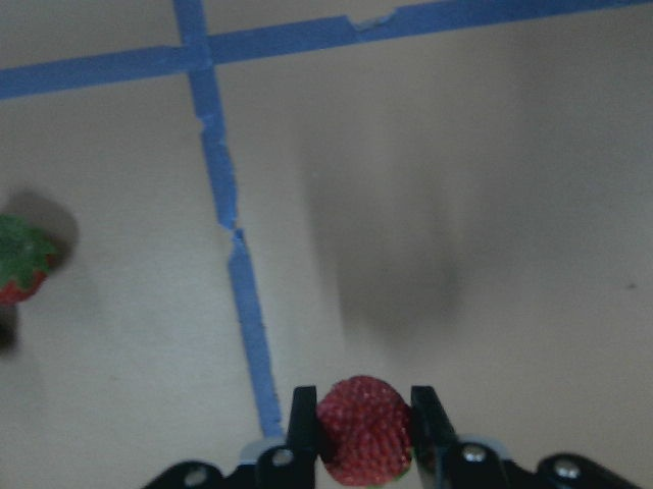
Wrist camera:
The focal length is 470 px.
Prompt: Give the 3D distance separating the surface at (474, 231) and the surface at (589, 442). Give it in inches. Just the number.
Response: 4.3

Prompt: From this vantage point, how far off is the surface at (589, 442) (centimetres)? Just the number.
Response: 20.3

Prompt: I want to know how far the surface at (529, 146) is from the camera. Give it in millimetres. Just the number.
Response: 176

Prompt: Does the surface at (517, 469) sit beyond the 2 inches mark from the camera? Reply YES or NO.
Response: YES.

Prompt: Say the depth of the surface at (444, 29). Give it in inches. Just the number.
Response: 6.5

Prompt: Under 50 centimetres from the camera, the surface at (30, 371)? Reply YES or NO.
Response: YES.

